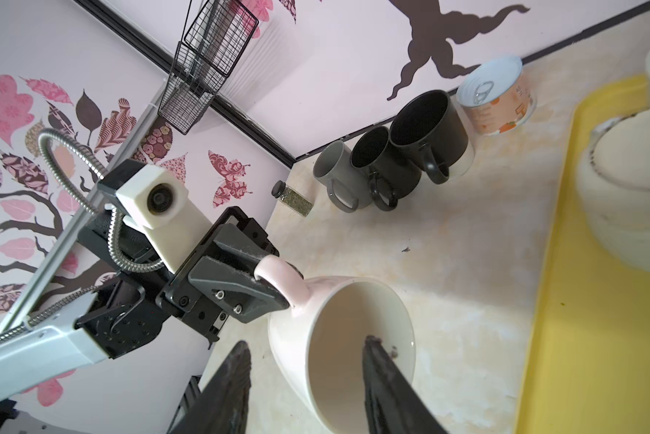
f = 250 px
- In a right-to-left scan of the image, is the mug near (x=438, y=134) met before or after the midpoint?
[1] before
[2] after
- [1]
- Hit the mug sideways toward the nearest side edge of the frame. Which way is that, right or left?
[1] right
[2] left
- [1]
